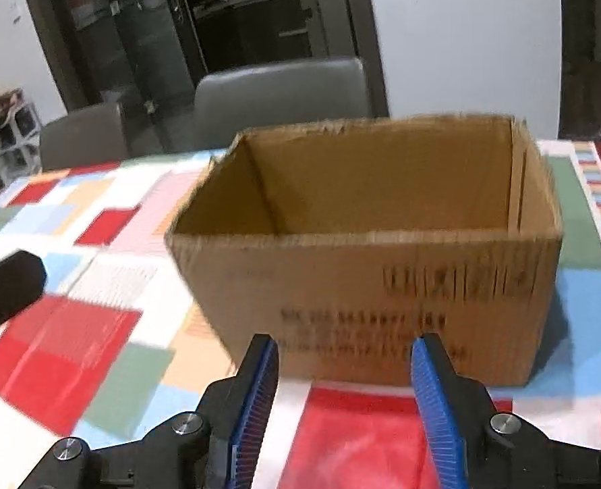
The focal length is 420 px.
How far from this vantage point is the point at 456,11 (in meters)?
1.051

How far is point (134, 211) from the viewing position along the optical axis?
634mm

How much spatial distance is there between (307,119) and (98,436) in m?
0.571

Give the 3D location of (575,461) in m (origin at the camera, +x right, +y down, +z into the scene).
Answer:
(0.053, 0.044, 0.061)

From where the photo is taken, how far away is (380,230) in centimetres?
37.8

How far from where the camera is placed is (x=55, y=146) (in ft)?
3.081

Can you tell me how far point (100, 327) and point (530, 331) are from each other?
435 millimetres

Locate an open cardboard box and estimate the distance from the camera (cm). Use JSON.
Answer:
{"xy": [372, 279], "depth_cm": 22.1}

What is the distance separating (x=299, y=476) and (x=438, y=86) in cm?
127.2

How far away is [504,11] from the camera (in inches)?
39.13

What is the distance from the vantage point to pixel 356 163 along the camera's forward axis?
13.31 inches

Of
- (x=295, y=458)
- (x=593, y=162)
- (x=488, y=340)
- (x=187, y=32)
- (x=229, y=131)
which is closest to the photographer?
(x=488, y=340)

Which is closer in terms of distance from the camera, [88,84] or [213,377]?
[213,377]

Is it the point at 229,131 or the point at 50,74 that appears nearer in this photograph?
the point at 229,131

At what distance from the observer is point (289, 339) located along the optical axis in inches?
11.15

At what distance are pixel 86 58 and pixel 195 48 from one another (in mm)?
679

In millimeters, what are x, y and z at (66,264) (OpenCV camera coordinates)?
(-361, 32, 568)

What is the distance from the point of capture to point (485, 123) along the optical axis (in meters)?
0.283
